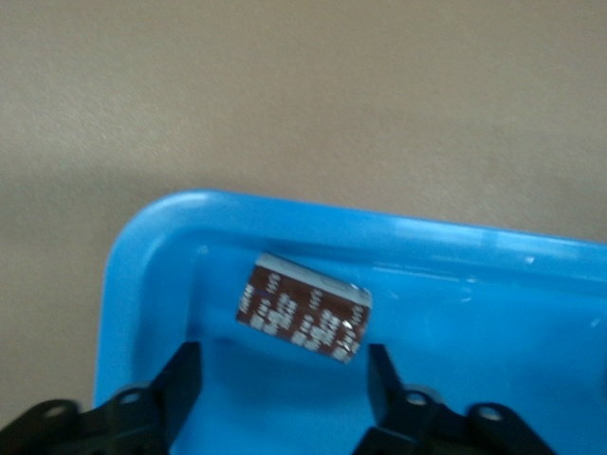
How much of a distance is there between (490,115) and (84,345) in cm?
20.2

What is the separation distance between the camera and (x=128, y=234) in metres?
0.126

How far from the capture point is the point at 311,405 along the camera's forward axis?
160 millimetres

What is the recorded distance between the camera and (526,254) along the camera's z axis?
12.7cm

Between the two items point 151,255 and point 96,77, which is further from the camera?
point 96,77

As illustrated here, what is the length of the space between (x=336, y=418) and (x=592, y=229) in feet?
0.453

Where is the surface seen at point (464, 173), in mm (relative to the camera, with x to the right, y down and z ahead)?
(67, -24, 155)

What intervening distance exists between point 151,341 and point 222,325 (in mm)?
29

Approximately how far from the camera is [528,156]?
0.155 metres

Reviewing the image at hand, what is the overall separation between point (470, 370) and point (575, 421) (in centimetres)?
5.2

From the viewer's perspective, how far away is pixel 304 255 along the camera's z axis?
14.6cm

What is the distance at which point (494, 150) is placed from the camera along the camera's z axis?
154mm

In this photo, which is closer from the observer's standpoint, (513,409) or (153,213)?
(153,213)

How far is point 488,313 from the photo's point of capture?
0.508 ft

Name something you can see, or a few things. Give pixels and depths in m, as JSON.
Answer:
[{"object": "brown capacitor", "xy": [303, 308], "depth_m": 0.130}]

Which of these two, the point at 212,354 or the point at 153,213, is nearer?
the point at 153,213

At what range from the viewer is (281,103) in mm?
152

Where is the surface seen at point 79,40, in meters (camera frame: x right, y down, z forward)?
(-0.094, -0.079, 0.151)
